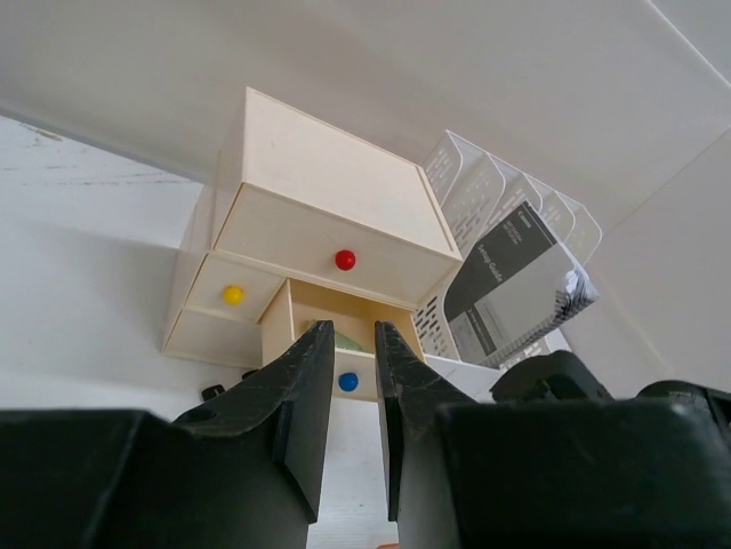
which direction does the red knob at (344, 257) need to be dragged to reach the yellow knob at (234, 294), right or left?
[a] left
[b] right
a
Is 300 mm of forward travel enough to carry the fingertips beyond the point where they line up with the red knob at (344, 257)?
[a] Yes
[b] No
a
